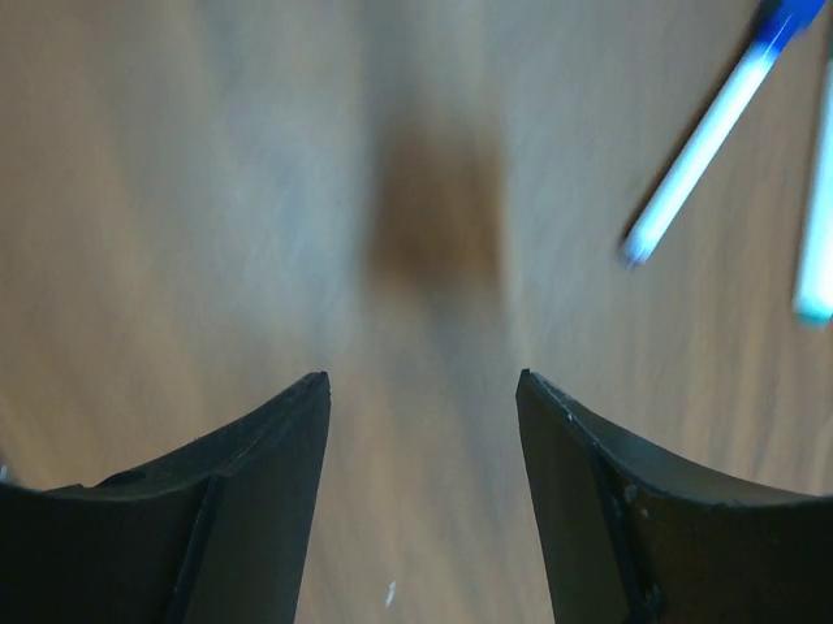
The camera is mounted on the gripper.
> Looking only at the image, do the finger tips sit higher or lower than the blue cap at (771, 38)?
lower
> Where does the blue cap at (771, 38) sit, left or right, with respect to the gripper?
right
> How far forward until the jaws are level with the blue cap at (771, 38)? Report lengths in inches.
3.2 inches
